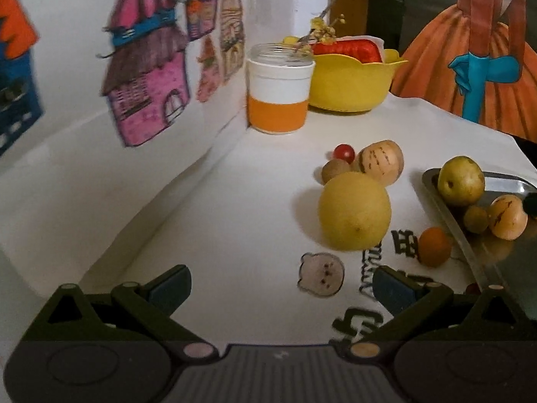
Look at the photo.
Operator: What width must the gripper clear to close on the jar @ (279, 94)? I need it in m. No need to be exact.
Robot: around 0.08 m
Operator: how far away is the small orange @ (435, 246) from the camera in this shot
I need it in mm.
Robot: around 190 mm
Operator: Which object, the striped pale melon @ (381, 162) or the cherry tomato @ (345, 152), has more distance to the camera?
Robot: the cherry tomato
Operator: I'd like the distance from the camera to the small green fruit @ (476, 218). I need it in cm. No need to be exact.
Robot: around 22 cm
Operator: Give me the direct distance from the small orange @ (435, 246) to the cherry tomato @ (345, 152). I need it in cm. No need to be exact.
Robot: around 15 cm
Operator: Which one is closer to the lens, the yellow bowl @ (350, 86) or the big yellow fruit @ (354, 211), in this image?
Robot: the big yellow fruit
